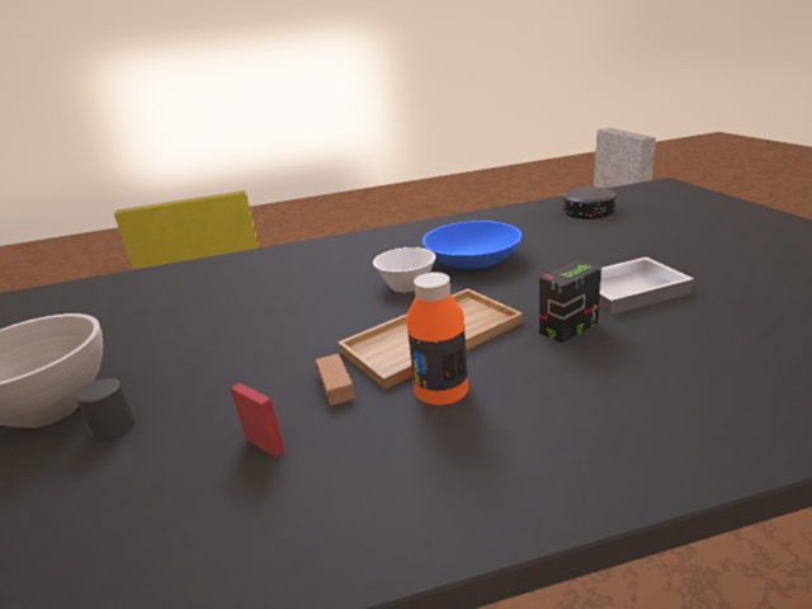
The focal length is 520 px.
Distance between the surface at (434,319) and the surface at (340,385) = 4.5 inches
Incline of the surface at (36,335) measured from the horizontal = 77 degrees
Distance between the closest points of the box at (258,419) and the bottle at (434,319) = 5.0 inches
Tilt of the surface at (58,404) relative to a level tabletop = 55 degrees
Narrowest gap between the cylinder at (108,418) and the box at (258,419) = 4.7 inches
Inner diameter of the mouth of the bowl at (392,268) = 3.1 inches
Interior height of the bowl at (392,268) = 1.4 inches
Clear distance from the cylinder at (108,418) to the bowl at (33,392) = 0.6 inches
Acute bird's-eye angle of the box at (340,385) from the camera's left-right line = 71 degrees
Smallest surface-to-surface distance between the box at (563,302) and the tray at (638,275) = 1.0 inches
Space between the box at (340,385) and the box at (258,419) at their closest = 2.5 inches
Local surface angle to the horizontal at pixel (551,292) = 90 degrees
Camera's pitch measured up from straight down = 64 degrees
